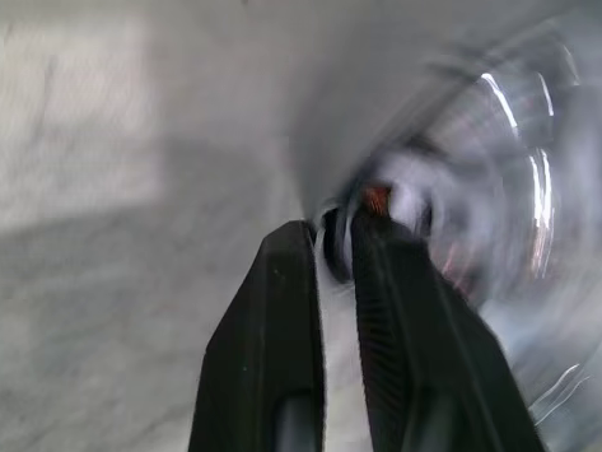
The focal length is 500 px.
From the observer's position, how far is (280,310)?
6.9cm

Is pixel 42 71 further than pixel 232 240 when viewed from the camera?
No

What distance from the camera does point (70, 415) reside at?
100mm

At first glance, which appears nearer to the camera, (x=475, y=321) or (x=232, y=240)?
(x=475, y=321)

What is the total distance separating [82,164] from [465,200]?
81mm

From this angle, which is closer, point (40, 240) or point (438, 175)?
point (40, 240)

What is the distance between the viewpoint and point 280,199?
3.98 inches

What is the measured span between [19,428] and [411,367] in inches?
3.02

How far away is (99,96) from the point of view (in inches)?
3.12

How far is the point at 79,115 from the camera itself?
0.08 meters

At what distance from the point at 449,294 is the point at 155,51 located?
6.0cm

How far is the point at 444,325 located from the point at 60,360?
71 millimetres

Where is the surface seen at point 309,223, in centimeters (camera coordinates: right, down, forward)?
(0.2, -0.1, 10.4)

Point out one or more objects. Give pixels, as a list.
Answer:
- housing [480,183]

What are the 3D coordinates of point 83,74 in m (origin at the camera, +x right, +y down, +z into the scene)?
(-0.034, -0.024, 0.077)

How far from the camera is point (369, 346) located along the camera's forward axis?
7.7 centimetres

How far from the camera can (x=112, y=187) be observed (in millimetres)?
87

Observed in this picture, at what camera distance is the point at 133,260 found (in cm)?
9.4
